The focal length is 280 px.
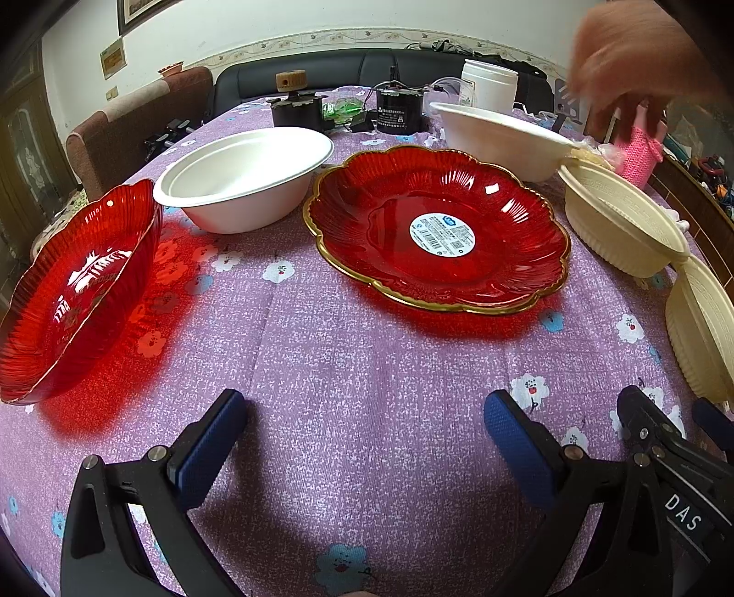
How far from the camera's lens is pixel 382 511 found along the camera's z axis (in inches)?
3.37

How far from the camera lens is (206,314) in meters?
0.139

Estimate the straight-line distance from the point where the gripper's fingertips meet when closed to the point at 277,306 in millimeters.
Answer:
59

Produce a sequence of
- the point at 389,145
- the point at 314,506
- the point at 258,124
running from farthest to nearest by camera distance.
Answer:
the point at 258,124, the point at 389,145, the point at 314,506

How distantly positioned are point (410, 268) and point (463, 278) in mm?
30

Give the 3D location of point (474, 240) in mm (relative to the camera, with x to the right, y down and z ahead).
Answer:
(70, -44, 170)

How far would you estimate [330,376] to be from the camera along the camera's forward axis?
0.119m

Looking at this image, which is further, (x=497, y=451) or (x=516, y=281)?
(x=516, y=281)

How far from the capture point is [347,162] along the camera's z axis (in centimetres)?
18.3

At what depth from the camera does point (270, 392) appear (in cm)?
11.4

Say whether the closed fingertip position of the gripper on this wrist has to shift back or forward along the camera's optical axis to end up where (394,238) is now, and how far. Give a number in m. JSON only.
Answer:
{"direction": "forward", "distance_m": 0.040}

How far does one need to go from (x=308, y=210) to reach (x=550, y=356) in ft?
0.495

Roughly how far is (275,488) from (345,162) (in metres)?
0.198

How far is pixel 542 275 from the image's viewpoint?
0.434ft

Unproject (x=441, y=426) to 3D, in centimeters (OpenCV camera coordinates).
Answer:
(3.1, 4.8, 10.5)

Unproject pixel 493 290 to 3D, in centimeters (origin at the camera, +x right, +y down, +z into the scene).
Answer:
(6.8, -1.0, 13.8)

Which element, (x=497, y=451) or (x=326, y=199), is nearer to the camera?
(x=497, y=451)

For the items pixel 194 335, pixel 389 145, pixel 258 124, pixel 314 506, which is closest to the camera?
pixel 314 506

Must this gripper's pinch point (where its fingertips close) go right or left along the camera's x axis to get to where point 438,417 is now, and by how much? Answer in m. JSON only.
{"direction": "right", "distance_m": 0.030}

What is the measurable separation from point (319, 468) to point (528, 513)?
0.089 metres

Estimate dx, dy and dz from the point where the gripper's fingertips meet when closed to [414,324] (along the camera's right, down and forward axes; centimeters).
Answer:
(2.4, -2.7, 0.4)

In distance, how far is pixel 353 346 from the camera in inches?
5.06

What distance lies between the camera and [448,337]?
0.427ft

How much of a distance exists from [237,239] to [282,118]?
17.0 cm

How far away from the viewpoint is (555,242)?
141 millimetres

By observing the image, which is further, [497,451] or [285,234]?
[285,234]

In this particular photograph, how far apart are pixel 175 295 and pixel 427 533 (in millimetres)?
182
